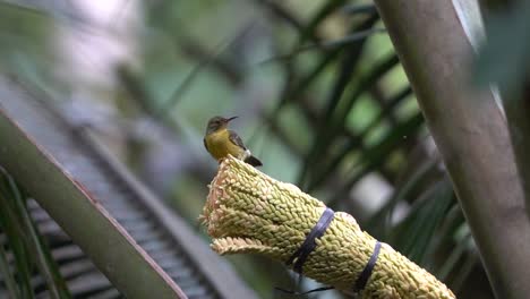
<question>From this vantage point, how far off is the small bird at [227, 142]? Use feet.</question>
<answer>~6.9 feet</answer>
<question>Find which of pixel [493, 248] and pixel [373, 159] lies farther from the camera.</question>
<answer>pixel [373, 159]</answer>
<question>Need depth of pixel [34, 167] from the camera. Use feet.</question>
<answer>~5.4 feet</answer>
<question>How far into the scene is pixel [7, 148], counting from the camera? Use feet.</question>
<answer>~5.5 feet</answer>
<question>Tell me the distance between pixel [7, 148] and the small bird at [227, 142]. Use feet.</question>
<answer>~1.6 feet</answer>
